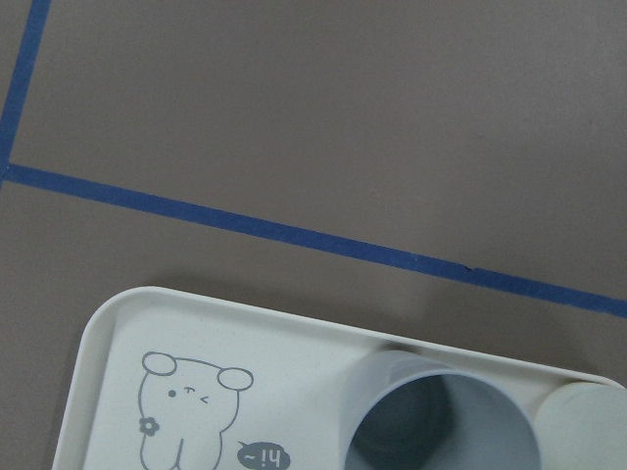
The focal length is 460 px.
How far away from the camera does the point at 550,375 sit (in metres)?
0.252

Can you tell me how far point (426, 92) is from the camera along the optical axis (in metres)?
0.260

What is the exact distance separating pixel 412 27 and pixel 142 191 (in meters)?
0.179

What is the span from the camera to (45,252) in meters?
0.244

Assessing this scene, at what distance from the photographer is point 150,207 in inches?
9.77

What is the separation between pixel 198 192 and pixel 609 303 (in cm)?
24.2

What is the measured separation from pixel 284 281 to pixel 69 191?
126 millimetres

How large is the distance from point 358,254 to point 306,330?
0.051 meters

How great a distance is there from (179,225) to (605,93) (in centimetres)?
25.8

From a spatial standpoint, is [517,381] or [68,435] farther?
[517,381]

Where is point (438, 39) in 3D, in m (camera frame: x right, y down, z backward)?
(0.072, -0.114, -0.262)

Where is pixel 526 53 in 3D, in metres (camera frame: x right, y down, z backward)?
(0.124, -0.108, -0.265)

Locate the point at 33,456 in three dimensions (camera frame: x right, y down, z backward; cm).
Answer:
(-14.8, 11.6, -23.9)

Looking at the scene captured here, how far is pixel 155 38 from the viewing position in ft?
0.829

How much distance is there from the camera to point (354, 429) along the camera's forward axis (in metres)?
0.165

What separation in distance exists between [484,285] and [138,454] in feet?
0.686

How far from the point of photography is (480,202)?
259mm

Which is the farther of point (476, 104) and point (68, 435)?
point (476, 104)

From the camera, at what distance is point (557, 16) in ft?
0.877

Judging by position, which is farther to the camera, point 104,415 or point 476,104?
point 476,104

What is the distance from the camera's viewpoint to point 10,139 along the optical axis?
9.67 inches
